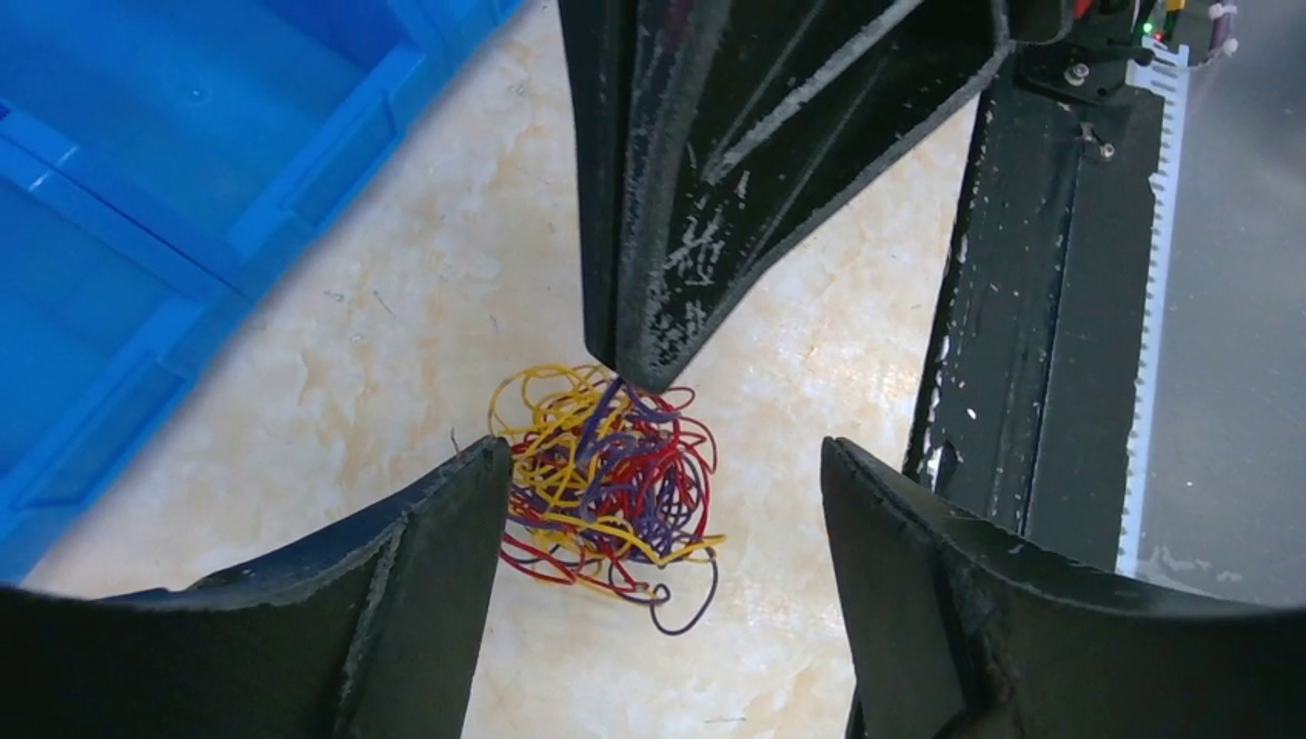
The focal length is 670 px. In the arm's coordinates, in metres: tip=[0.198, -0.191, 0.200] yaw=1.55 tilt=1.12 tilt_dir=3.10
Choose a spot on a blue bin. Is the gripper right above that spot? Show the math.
Blue bin: at (205, 116)
Spot straight below the gripper: (646, 496)
Offset right in the image ~ -0.236 m
Offset up in the image ~ 0.199 m
Image right, in the arm's axes = (cos(yaw), sin(yaw)) = (cos(1.55), sin(1.55)) = (0.021, 1.000)
Image up, in the arm's axes = (-sin(yaw), cos(yaw)) = (-1.000, 0.021)
Move = offset right * image right + offset up * image up = -0.236 * (0.021, 1.000) + 0.199 * (-1.000, 0.021) = (-0.204, -0.232) m
Target = tip + move = (0.198, -0.191) + (-0.204, -0.232) = (-0.006, -0.423) m
Distance to move = sqrt((-0.204)**2 + (-0.232)**2) = 0.309 m
Lined up (within 0.02 m)? 0.309 >= 0.02, so no
